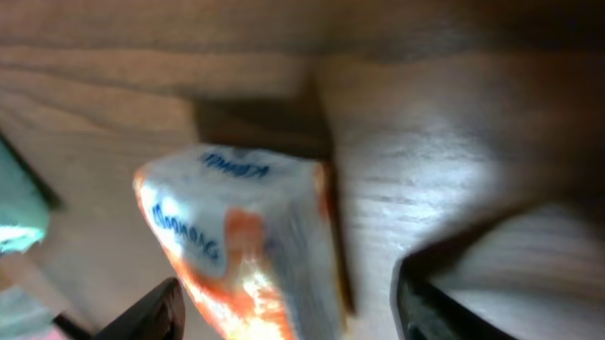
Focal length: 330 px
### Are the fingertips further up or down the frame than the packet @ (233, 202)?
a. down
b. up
a.

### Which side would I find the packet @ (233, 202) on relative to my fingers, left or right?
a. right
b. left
b.

